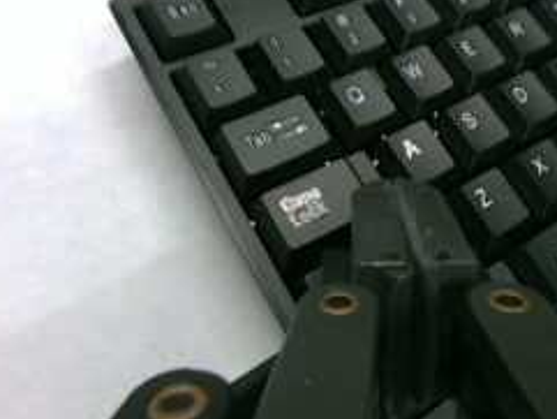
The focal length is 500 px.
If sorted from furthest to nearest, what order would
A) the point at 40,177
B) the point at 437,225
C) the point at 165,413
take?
1. the point at 40,177
2. the point at 437,225
3. the point at 165,413

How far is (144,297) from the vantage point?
0.390ft

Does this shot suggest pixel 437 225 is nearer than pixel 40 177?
Yes

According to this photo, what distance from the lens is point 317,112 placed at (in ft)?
0.41

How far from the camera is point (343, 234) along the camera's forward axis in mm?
106

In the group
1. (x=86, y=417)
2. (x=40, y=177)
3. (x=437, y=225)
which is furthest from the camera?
(x=40, y=177)

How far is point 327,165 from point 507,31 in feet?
0.22

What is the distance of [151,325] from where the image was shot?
116 mm

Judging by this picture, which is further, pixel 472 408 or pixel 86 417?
pixel 86 417

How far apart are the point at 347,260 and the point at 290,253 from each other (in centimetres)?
2.1

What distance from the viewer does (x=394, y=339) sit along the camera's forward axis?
0.07 meters

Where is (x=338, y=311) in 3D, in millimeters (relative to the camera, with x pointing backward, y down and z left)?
(-68, 14, -8)

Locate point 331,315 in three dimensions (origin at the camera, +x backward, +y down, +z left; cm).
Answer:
(-6.5, 1.4, -0.7)

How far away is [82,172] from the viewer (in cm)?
13.1

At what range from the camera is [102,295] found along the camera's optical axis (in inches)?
4.66

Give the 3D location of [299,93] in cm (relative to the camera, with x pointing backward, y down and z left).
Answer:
(-12.3, -2.9, -0.5)

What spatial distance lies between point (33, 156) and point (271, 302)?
0.07 meters

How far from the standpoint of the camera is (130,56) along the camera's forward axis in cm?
14.6

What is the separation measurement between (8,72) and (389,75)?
0.327 ft

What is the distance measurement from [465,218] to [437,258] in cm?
4.7

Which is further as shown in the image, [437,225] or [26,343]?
[26,343]

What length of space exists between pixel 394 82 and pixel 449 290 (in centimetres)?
6.9

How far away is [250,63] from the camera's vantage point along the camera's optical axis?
0.417 feet
